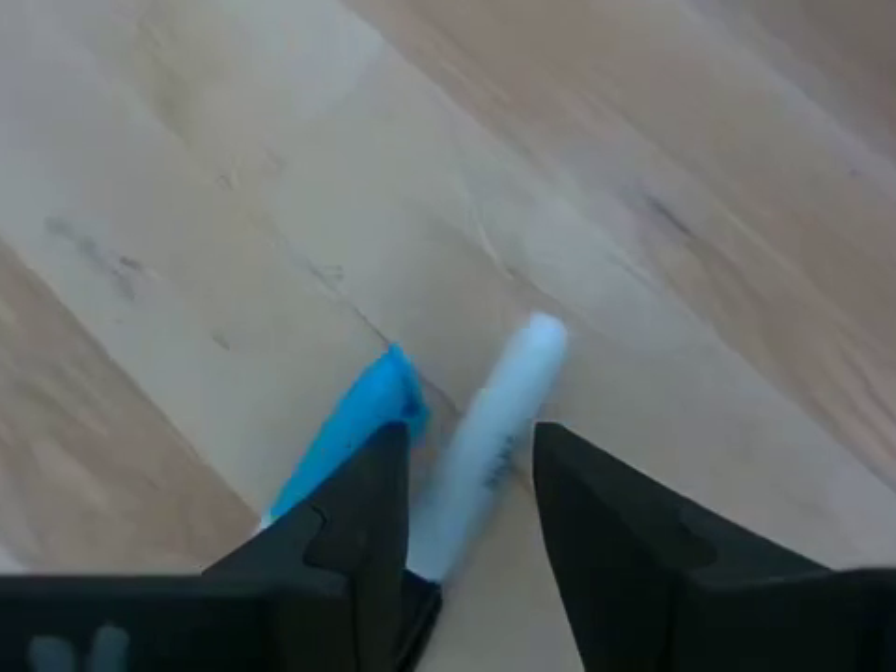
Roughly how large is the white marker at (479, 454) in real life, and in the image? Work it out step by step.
Actual span ≈ 5.2 cm
Opposite edges: (418, 573), (551, 318)
Span in pixels = √((551 - 418)² + (573 - 318)²) = 288 px
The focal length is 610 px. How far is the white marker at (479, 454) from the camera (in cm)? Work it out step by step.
Distance = focal length · actual span / span in pixels = 610 · 5.2 / 288 = 11.0 cm
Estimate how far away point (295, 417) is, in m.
0.121
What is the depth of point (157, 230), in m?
0.127
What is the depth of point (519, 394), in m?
0.108
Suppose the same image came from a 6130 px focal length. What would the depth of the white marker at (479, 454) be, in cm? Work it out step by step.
Distance = focal length · actual span / span in pixels = 6130 · 5.2 / 288 = 110.7 cm
